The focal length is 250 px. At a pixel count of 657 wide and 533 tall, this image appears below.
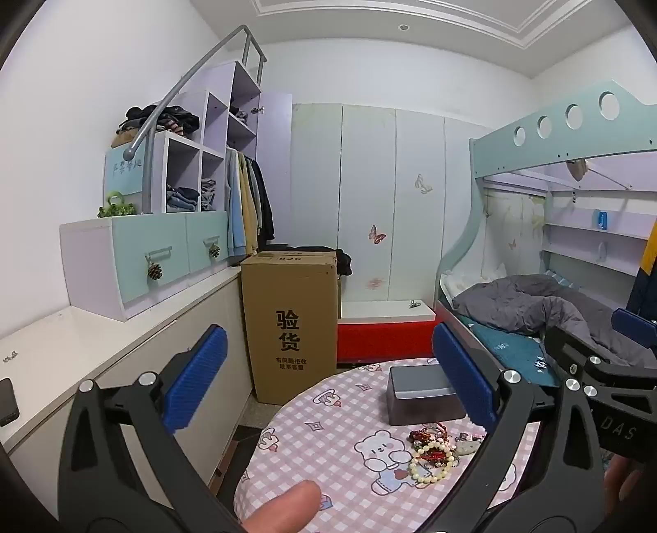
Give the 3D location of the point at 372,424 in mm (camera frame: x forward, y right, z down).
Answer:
(353, 71, 288)

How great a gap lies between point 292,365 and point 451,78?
2.371 m

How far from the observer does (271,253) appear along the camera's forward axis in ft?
4.359

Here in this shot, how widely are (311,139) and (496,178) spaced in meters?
1.454

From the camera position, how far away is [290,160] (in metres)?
1.621

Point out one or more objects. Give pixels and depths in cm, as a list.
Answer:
- box (423,396): 33.3 cm
- jewelry (433,455): 25.8 cm

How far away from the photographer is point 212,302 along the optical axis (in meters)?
0.873

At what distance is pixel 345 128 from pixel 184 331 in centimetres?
159.5

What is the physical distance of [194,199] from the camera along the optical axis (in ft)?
3.007

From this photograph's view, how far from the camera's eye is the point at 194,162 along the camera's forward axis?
2.995 ft

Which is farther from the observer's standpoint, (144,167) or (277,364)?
(277,364)

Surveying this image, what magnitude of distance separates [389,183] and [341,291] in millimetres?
854

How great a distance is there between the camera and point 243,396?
1.080m

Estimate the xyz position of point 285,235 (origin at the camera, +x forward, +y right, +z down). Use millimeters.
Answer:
(1687, -302, -119)

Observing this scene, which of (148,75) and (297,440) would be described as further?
(148,75)

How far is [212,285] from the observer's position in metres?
0.930

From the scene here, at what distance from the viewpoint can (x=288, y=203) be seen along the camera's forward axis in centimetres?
165.8
